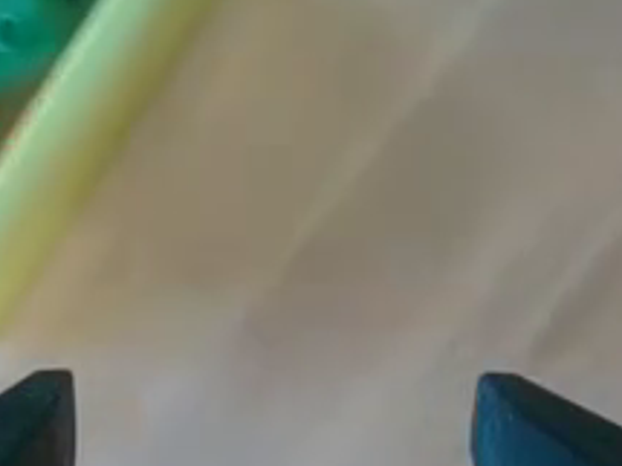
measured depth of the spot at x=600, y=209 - 25.0 centimeters
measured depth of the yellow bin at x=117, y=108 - 25.0 centimeters
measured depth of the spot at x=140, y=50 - 24.0 centimeters
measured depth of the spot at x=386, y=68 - 26.1 centimeters
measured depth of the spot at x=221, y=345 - 26.3 centimeters
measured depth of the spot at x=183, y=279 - 26.6 centimeters
